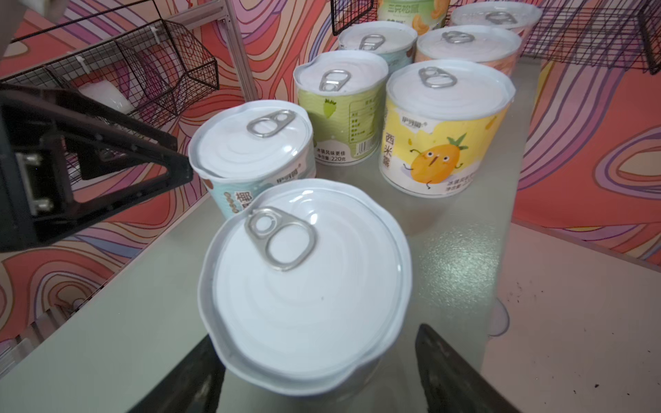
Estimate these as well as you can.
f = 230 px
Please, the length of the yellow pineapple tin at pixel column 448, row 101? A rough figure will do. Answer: 9 centimeters
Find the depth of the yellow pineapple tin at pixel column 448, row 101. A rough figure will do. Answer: 14 centimeters
